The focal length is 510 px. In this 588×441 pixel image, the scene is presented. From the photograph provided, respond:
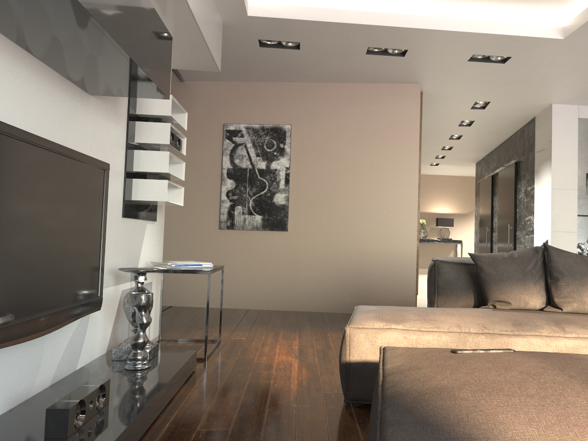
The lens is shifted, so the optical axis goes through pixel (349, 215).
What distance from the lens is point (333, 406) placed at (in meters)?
2.37

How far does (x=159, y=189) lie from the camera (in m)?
3.16

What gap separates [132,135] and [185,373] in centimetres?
148

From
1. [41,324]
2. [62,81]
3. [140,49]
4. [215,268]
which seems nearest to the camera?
[41,324]

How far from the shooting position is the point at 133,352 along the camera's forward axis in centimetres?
251

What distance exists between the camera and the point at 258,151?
5.53m

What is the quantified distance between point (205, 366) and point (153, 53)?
1.80 meters

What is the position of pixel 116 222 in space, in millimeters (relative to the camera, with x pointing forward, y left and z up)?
(2929, 1349, -41)

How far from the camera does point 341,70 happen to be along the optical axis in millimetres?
5148

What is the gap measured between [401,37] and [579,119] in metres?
3.03

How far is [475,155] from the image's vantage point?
979cm

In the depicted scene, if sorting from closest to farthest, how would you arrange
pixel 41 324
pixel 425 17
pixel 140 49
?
1. pixel 41 324
2. pixel 140 49
3. pixel 425 17

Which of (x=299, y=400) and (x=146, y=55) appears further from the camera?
(x=299, y=400)

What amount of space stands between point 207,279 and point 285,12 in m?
2.96

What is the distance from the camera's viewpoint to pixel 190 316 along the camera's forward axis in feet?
16.0

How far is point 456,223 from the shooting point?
41.9 ft

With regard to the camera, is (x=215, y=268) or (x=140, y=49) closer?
(x=140, y=49)

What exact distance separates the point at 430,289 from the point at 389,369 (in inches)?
64.1

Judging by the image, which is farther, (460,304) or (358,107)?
(358,107)

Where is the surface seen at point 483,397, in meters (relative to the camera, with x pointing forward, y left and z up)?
(1.18, -0.31, -0.42)

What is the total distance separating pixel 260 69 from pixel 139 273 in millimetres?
3058

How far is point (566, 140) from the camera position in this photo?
609 cm

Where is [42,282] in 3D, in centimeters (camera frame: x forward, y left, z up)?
(183, 111, -24)
